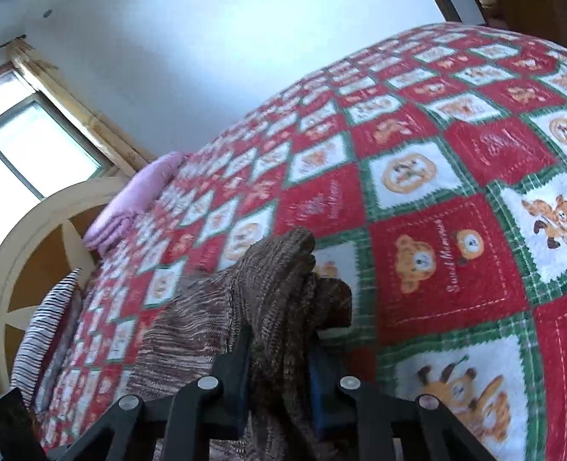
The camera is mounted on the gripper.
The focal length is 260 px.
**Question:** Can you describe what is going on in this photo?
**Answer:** A black gripper is at the bottom of the view, with a crumpled dark brown cloth bunched up at its jaws. Behind it is a bed with a red, white and green patchwork-style cover printed with cartoon animals. Some pillows and a curved headboard are on the left, near a window.

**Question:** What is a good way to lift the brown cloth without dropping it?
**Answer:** Pinch a thick fold firmly, then lift slowly.

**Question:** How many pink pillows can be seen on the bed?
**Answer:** There is one pink pillow on the bed.

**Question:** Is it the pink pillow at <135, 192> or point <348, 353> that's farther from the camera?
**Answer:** The pink pillow at <135, 192>.

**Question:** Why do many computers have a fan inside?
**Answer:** The fan moves air through the computer to keep its parts from getting too hot.

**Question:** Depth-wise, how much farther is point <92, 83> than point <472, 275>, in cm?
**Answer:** 139.9 centimetres.

